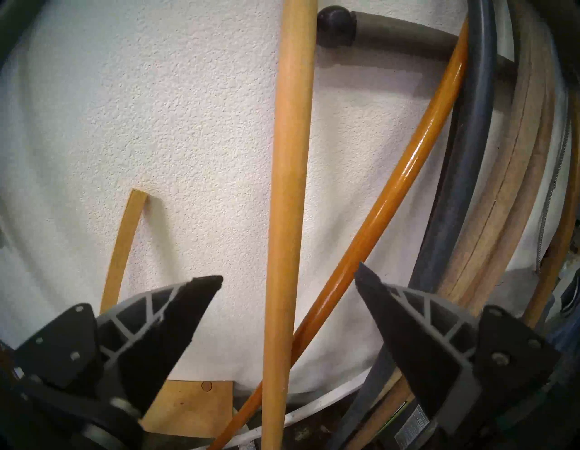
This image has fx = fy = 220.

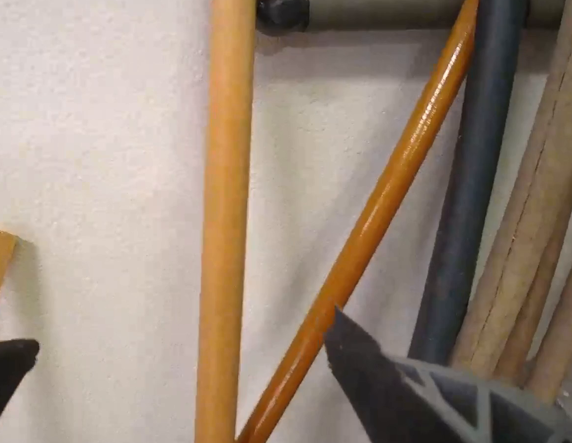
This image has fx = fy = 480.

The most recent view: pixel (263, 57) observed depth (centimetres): 38.0
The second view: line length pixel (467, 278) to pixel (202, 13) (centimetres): 27.8
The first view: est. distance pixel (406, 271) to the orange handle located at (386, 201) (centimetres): 25.6
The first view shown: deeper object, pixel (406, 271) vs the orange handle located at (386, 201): pixel (406, 271)
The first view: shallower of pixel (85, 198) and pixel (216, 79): pixel (216, 79)
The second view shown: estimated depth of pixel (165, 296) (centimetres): 44.5
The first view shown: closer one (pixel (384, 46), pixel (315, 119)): pixel (384, 46)
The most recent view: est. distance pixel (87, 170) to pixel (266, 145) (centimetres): 15.3
